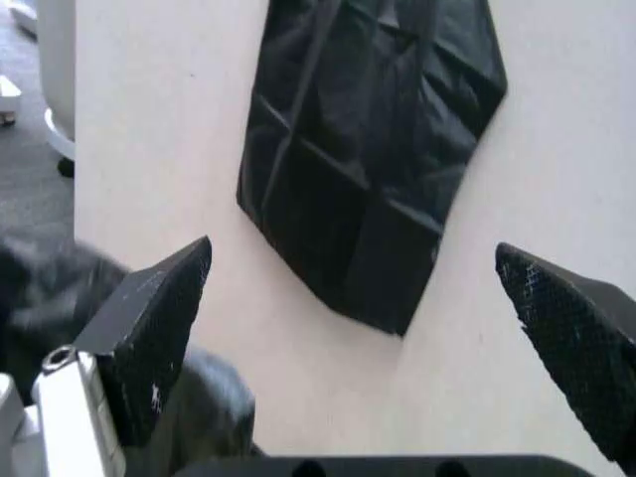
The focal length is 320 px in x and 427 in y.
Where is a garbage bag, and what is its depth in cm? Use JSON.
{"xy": [379, 93], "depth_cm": 33.6}
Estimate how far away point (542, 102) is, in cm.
32.0
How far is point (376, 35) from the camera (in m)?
0.336
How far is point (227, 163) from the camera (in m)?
0.510
